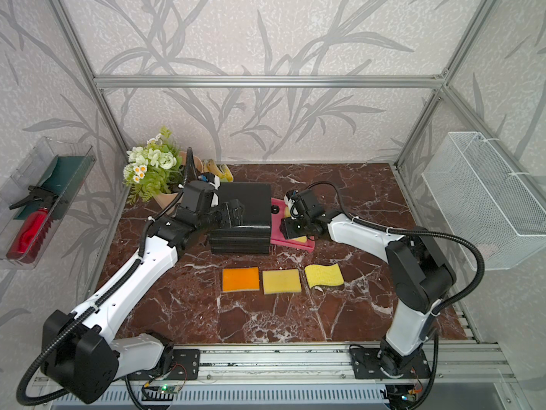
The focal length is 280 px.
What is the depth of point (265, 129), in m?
1.143
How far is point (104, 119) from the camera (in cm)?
104.8
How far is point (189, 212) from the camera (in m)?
0.590
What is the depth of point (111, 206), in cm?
112.3
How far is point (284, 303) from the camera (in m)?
0.857
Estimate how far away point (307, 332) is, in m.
0.808
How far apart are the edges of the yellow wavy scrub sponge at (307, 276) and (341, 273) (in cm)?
11.0
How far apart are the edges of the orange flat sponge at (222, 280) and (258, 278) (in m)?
0.114
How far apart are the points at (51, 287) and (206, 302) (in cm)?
43.4
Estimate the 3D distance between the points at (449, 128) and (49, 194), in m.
1.226
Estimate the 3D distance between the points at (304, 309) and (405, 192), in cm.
67.1
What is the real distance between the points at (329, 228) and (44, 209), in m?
0.662
